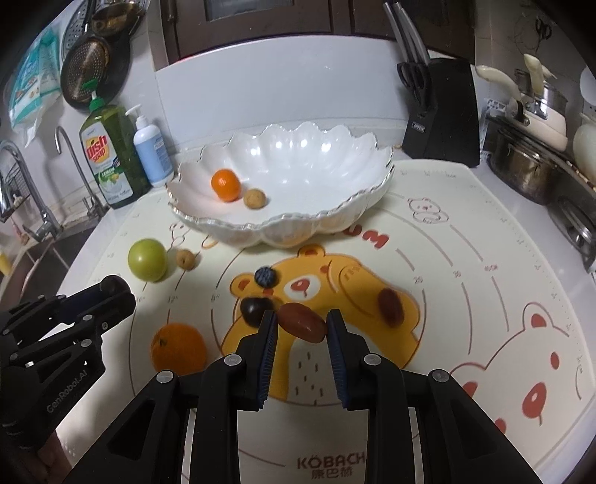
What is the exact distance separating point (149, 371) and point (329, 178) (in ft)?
1.077

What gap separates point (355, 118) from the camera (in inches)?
16.21

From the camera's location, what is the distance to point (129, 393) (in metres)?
0.134

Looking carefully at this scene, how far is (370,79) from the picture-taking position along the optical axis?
1.135ft

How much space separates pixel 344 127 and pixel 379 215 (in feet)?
0.541

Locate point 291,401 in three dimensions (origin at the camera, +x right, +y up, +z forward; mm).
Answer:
(-7, -102, 137)

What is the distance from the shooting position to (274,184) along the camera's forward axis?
32.9 cm

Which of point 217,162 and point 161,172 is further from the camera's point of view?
point 161,172

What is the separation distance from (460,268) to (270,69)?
1.479 feet

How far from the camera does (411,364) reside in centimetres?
14.6

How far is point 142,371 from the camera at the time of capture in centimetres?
15.1

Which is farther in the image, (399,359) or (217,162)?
(217,162)

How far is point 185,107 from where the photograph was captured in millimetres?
355

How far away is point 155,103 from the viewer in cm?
32.9

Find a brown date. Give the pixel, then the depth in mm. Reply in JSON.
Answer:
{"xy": [302, 322], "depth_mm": 111}

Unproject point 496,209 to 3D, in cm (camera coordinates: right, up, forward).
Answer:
(32.0, 7.6, 26.9)

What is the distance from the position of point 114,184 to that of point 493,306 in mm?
624

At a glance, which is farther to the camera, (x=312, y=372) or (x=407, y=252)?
(x=407, y=252)
